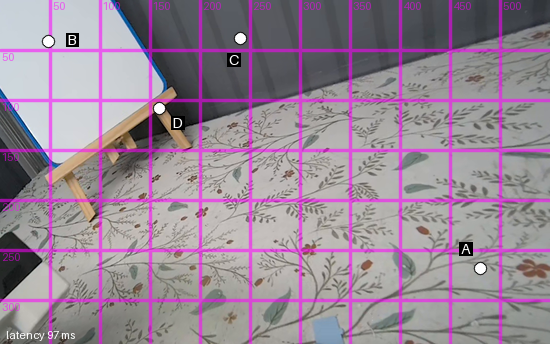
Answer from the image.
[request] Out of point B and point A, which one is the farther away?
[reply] Point B
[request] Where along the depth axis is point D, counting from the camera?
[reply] About 51.9 cm
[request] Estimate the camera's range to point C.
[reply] About 57.2 cm
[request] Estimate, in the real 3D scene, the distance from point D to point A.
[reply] About 42.7 cm
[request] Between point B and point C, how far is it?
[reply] About 29.4 cm
